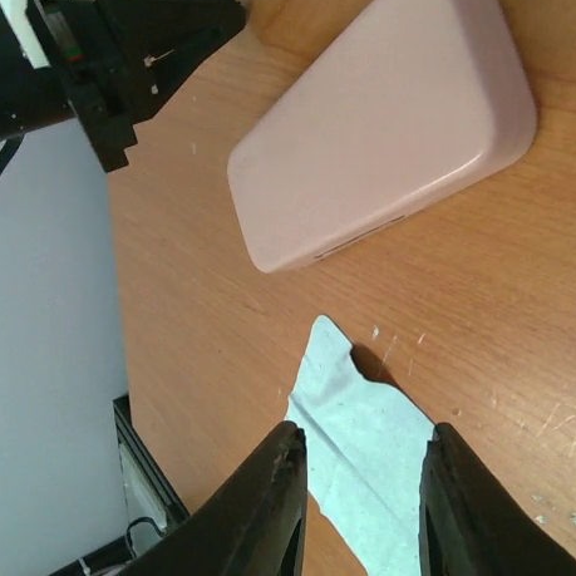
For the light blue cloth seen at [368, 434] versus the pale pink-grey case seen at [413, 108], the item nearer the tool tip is the pale pink-grey case.
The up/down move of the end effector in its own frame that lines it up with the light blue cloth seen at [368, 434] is 12.9 cm down.
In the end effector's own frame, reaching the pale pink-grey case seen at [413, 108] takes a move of 1.5 cm to the right, 4.6 cm up and 9.8 cm forward.
